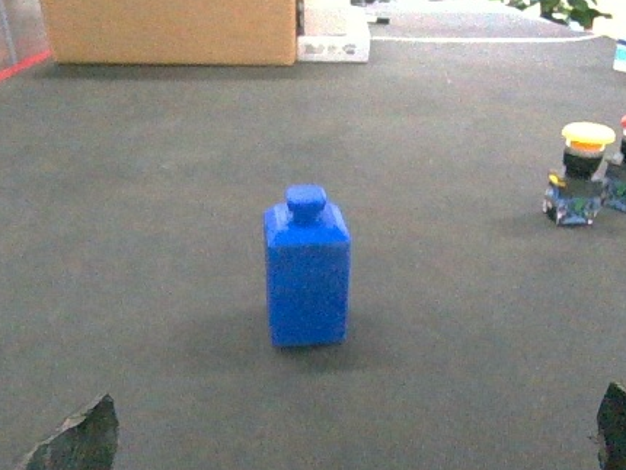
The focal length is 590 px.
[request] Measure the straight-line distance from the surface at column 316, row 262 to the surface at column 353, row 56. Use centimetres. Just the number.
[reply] 92.9
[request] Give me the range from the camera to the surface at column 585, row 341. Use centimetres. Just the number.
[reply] 36.6
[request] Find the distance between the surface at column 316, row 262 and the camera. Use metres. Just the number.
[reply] 0.330
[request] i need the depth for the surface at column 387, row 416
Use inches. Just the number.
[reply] 12.0
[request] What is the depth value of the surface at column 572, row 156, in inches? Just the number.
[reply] 19.4
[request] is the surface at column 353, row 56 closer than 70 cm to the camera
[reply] no
